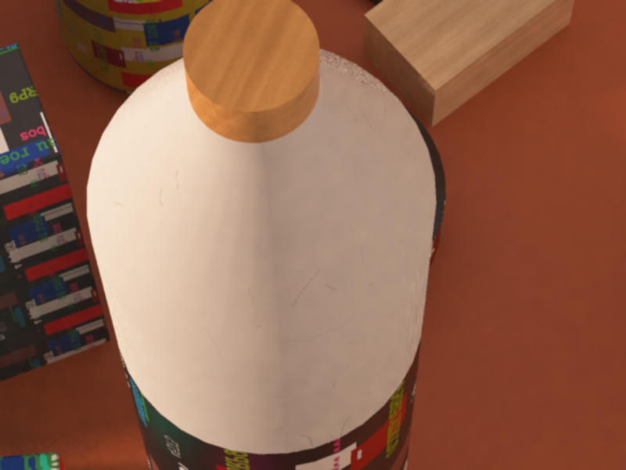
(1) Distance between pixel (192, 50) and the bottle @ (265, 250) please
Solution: 6 centimeters
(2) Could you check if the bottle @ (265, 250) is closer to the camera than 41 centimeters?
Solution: no
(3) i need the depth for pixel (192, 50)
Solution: 48 centimeters
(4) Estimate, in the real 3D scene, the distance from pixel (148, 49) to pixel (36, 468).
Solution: 15 centimeters
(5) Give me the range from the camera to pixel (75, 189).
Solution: 81 centimeters
